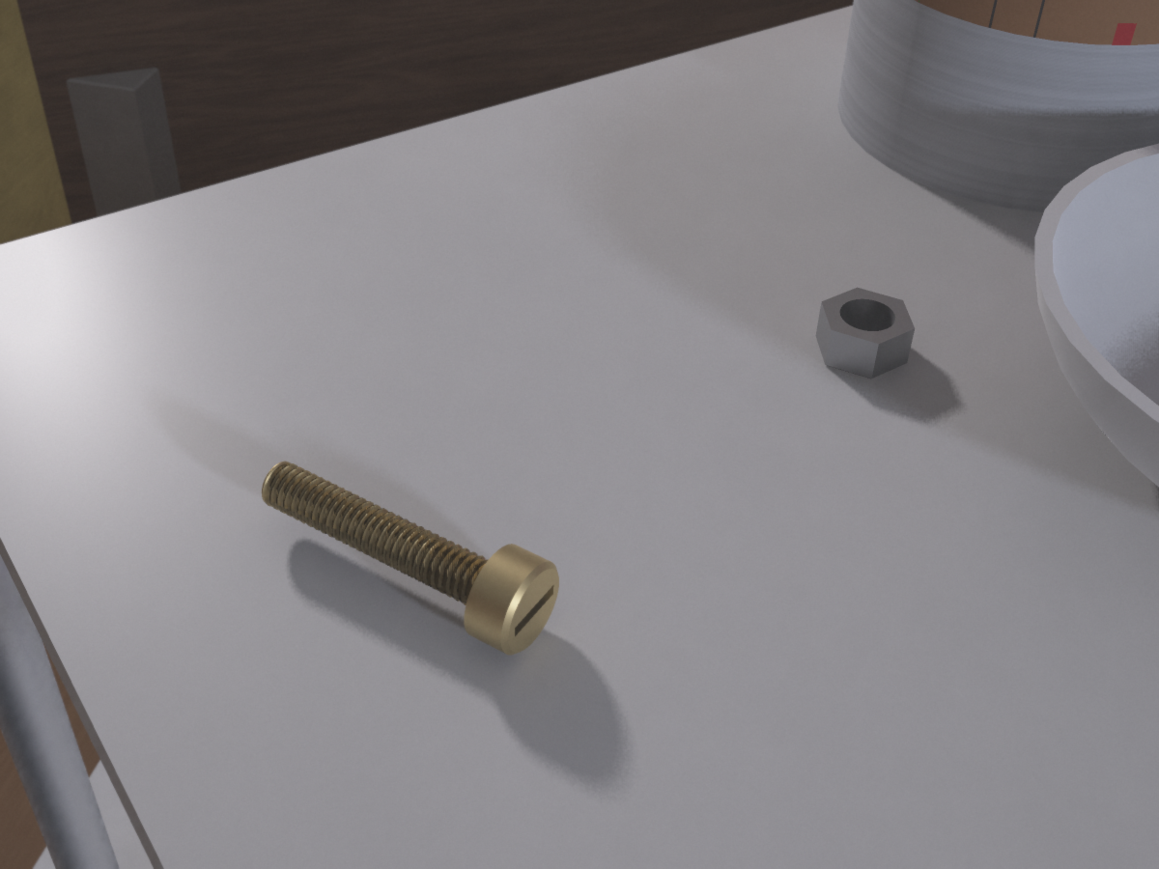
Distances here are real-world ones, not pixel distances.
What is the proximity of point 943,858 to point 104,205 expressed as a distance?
106.62 inches

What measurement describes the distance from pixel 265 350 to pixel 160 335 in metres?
0.021

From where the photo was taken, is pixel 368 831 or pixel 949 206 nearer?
pixel 368 831

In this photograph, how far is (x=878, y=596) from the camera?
0.221 meters

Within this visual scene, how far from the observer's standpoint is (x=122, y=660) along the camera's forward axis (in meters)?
0.207

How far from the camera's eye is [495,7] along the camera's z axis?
8.894 feet

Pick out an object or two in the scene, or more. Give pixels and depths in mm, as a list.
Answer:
- bolt [487, 587]: 201 mm

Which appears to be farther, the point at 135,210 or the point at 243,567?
the point at 135,210

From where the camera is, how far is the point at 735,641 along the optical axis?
213 millimetres

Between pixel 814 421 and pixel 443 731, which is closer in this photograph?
pixel 443 731

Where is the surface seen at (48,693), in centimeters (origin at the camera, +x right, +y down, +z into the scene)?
(-13.8, 6.7, 36.0)

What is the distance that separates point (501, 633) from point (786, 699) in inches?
1.70

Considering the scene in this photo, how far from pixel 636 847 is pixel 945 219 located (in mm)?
176

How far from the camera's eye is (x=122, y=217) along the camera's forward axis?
0.984 feet

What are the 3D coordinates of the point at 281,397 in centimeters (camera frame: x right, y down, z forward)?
(-5.5, -0.7, 25.5)

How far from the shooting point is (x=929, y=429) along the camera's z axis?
253 millimetres

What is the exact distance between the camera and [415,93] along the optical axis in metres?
2.765

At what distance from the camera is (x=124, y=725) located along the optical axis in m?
0.198
